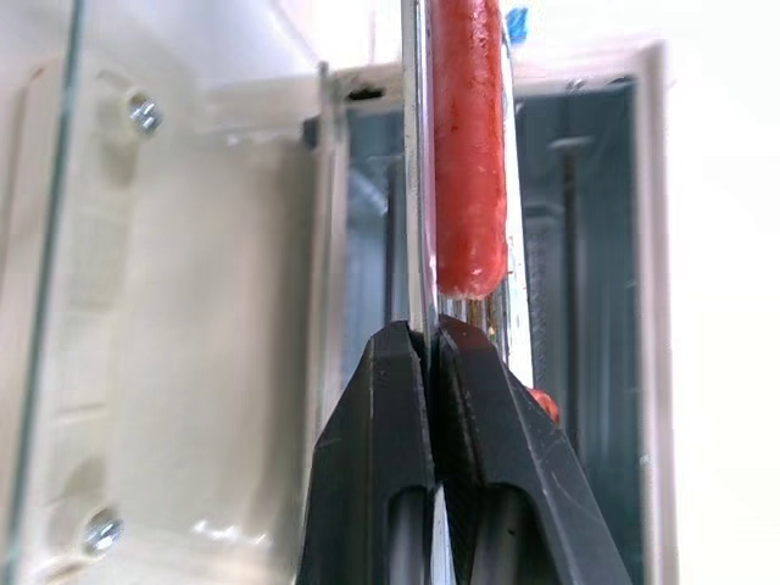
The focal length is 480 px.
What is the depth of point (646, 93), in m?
0.20
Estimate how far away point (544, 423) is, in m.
0.07
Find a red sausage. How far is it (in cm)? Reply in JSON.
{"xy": [467, 24], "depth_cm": 10.2}
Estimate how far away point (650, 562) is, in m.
0.19
